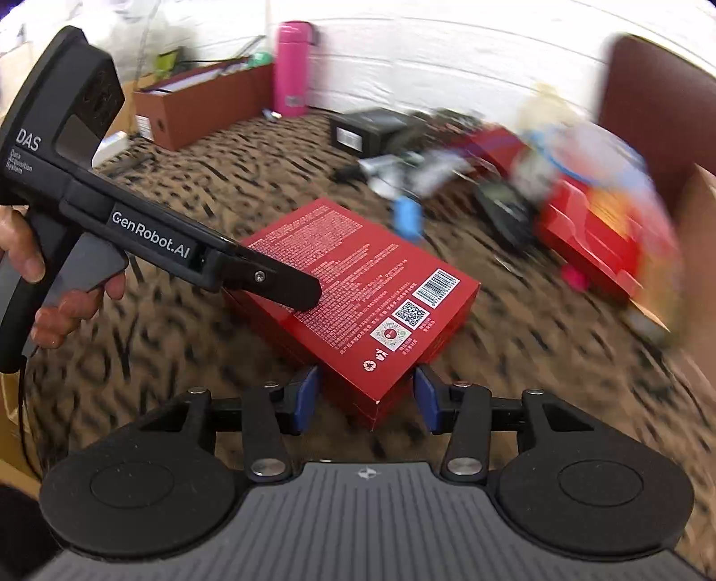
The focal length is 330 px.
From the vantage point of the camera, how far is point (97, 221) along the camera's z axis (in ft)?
0.293

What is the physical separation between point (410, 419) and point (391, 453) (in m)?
0.023

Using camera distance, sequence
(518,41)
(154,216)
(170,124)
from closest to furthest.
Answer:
(154,216) < (518,41) < (170,124)

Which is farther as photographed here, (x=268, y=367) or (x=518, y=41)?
(x=518, y=41)

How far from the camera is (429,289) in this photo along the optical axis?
165mm

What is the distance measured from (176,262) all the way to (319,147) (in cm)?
39.0

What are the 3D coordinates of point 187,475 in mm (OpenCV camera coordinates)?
(-34, 35, 49)

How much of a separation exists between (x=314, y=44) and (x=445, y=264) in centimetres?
60.0

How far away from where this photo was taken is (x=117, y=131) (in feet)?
1.743

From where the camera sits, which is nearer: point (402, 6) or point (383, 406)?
point (383, 406)

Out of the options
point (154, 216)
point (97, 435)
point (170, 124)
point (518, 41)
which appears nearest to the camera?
point (154, 216)

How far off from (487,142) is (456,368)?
0.278 metres

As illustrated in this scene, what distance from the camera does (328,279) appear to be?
0.167m

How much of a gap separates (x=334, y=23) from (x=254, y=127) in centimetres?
25.2

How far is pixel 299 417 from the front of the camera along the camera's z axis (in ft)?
0.293

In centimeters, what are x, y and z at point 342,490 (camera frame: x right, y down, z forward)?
(-0.4, 3.6, 5.2)

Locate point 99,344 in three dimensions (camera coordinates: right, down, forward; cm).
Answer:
(-20.6, 4.3, 19.4)

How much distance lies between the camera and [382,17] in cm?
41.7

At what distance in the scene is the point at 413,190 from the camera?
333mm

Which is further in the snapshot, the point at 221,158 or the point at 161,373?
the point at 221,158

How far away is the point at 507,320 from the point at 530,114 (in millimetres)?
266

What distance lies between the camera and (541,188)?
0.268m

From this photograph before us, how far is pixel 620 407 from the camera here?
0.168 meters
